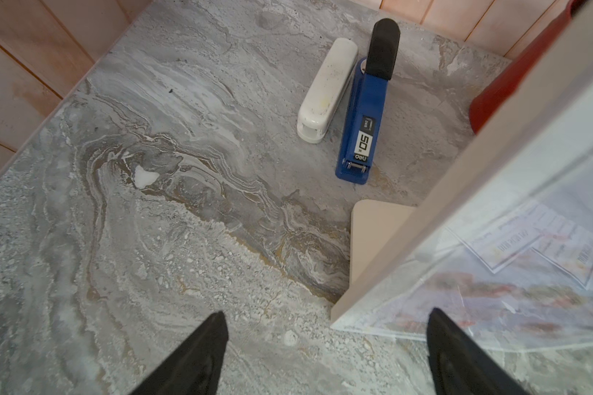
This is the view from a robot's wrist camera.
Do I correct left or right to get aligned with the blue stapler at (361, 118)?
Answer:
For the blue stapler at (361, 118), it's right.
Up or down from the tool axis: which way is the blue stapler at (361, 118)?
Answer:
Move up.
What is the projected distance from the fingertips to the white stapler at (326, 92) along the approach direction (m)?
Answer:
About 0.175 m, forward only.
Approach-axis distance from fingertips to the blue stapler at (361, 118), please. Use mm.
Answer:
157 mm forward.
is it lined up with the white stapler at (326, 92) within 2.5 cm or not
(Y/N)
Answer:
N
